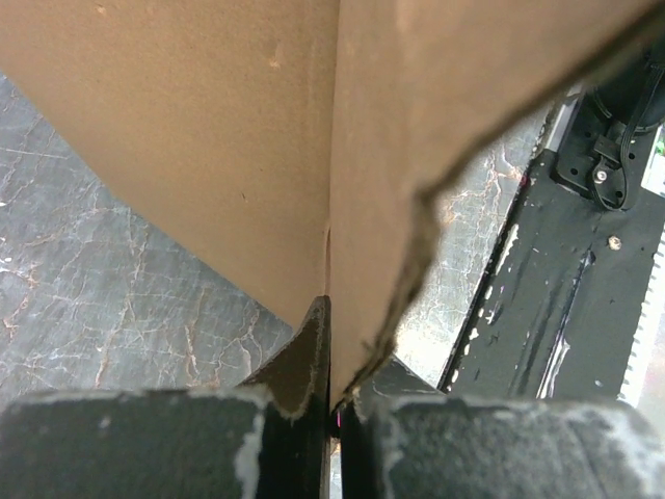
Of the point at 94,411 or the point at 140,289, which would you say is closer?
the point at 94,411

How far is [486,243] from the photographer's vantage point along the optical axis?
0.34 meters

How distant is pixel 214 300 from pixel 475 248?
0.638 feet

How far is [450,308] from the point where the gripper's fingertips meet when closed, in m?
0.19

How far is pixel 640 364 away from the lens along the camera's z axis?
1.045ft

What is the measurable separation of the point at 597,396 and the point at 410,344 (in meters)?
0.14

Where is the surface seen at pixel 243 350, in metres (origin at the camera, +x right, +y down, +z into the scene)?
(-0.059, 0.068, 0.301)

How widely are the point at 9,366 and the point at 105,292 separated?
0.07 meters

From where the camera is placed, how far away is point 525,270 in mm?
335

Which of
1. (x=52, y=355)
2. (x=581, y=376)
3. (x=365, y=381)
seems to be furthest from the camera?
(x=581, y=376)

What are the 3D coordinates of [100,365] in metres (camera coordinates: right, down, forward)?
(-0.150, 0.075, 0.291)

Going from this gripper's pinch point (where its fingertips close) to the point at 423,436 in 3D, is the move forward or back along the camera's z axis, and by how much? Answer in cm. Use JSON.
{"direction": "back", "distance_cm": 11.8}

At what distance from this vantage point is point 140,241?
318 millimetres

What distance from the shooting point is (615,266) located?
340 millimetres

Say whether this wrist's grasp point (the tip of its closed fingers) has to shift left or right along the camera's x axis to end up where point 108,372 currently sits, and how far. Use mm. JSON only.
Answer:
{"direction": "left", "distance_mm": 145}

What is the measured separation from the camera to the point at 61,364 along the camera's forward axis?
289 millimetres

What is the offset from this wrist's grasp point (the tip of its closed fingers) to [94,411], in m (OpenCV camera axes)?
(-0.019, -0.007, -0.116)

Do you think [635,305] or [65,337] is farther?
[635,305]

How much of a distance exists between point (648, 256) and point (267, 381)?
14.58 inches

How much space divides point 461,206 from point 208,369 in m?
0.22

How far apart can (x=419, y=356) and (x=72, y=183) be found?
27.7 centimetres

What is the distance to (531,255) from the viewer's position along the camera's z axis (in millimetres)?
340

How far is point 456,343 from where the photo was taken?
0.32 meters

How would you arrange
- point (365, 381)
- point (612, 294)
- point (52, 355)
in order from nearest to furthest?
point (365, 381), point (52, 355), point (612, 294)

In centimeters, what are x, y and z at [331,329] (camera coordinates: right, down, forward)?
(0.0, 2.1, 11.6)

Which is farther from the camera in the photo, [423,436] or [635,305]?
[635,305]

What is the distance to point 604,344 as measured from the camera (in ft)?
1.05
